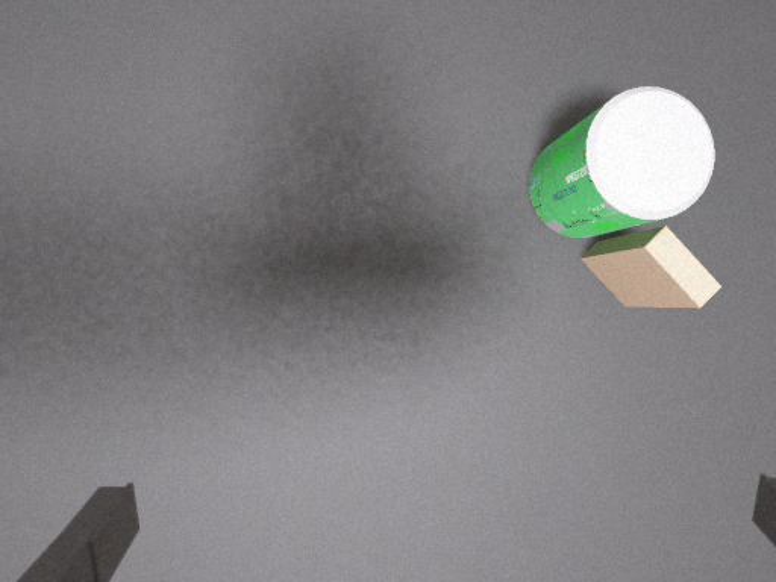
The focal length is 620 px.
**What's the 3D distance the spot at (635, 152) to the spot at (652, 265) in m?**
0.069 metres

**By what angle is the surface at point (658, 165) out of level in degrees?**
0 degrees

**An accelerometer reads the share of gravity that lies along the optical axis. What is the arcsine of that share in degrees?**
85 degrees

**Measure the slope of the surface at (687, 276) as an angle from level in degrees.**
1 degree

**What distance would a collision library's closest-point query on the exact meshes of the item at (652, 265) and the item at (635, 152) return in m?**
0.005 metres

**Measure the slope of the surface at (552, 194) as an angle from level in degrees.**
90 degrees

